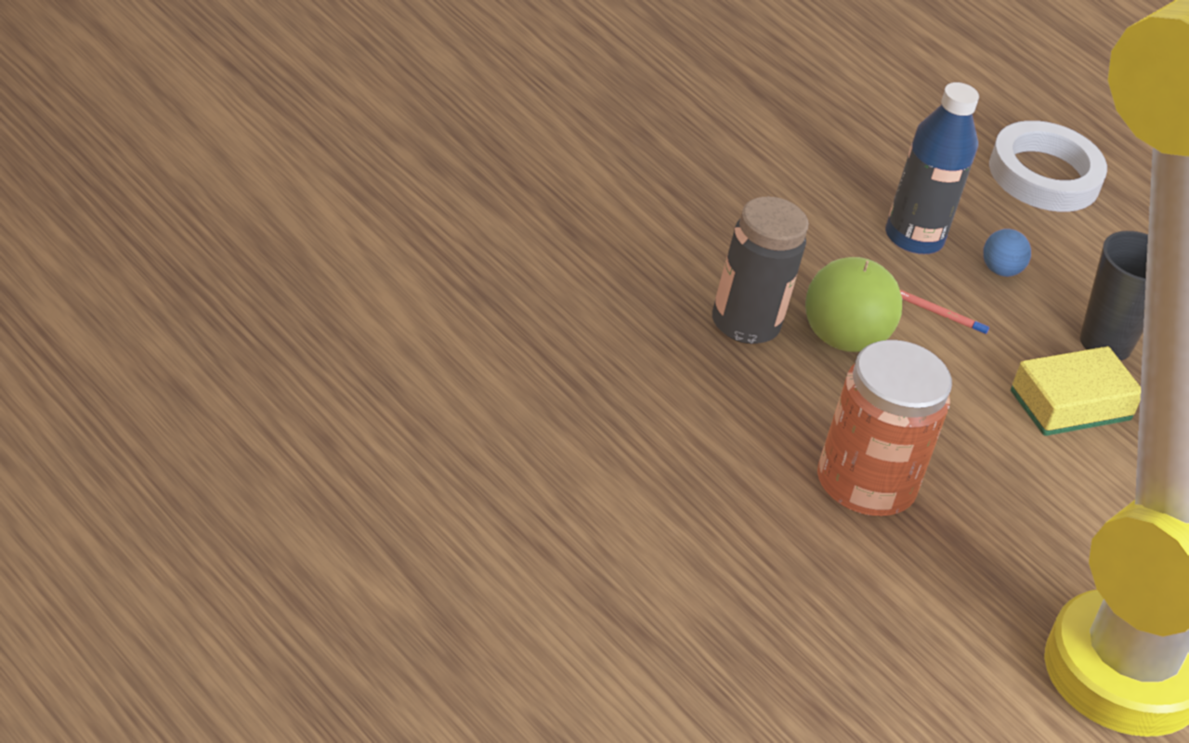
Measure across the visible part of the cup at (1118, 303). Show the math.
Real size ≈ 10.3 cm
Opposite edges: (1108, 347), (1137, 232)
Apparent size = √((1137 - 1108)² + (347 - 232)²) = 119 px
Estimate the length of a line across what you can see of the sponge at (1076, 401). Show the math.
Real size ≈ 6.7 cm
Opposite edges: (1068, 353), (1082, 428)
Apparent size = √((1082 - 1068)² + (428 - 353)²) = 76 px
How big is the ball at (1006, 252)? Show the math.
Real size ≈ 4.1 cm
Opposite edges: (990, 269), (1023, 236)
Apparent size = √((1023 - 990)² + (269 - 236)²) = 47 px
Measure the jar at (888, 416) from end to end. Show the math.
Real size ≈ 14.2 cm
Opposite edges: (857, 512), (913, 343)
Apparent size = √((913 - 857)² + (512 - 343)²) = 178 px
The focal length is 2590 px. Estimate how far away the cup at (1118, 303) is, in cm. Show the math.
Depth = focal length · real size / apparent size = 2590 · 10.3 / 119 = 224.2 cm
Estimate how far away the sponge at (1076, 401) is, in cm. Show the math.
Depth = focal length · real size / apparent size = 2590 · 6.7 / 76 = 228.3 cm
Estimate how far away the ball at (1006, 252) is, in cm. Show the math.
Depth = focal length · real size / apparent size = 2590 · 4.1 / 47 = 225.9 cm
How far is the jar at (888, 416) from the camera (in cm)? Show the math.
Depth = focal length · real size / apparent size = 2590 · 14.2 / 178 = 206.6 cm
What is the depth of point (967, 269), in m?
2.337
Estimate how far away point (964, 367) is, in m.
2.234
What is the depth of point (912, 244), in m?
2.336
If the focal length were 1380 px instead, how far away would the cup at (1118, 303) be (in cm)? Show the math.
Depth = focal length · real size / apparent size = 1380 · 10.3 / 119 = 119.4 cm
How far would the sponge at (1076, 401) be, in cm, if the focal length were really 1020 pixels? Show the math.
Depth = focal length · real size / apparent size = 1020 · 6.7 / 76 = 89.9 cm
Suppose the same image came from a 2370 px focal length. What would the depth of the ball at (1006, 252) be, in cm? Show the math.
Depth = focal length · real size / apparent size = 2370 · 4.1 / 47 = 206.7 cm
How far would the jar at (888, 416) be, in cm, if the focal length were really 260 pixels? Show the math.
Depth = focal length · real size / apparent size = 260 · 14.2 / 178 = 20.7 cm
